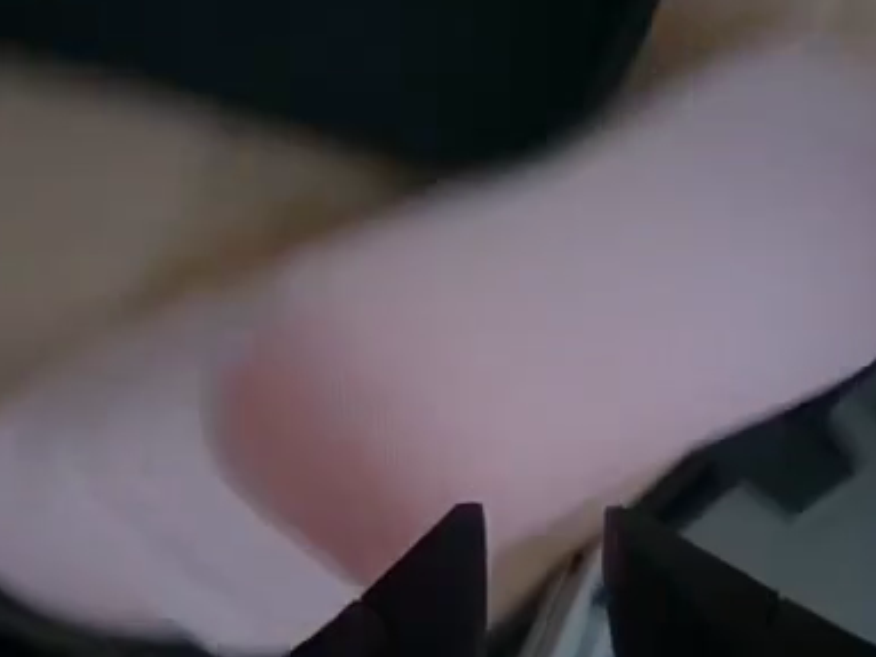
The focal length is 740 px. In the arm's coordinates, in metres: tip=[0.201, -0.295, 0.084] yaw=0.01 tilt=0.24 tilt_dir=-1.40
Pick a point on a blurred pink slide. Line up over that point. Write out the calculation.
Blurred pink slide: at (426, 392)
Where the gripper would land: (513, 339)
Error right in the picture ≈ -0.020 m
Error up in the picture ≈ -0.015 m
Picture right, in the arm's axes = (cos(yaw), sin(yaw)) = (cos(0.01), sin(0.01)) = (1.000, 0.010)
Picture up, in the arm's axes = (-sin(yaw), cos(yaw)) = (-0.010, 1.000)
Move = error right × picture right + error up × picture up = -0.020 × (1.000, 0.010) + (-0.015) × (-0.010, 1.000) = (-0.020, -0.015) m
Target = tip + move = (0.201, -0.295) + (-0.020, -0.015) = (0.181, -0.310) m
Length of the move = √((-0.020)² + (-0.015)²) = 0.025 m
Lined up before the move (within 0.02 m)? 0.025 ≥ 0.02, so no
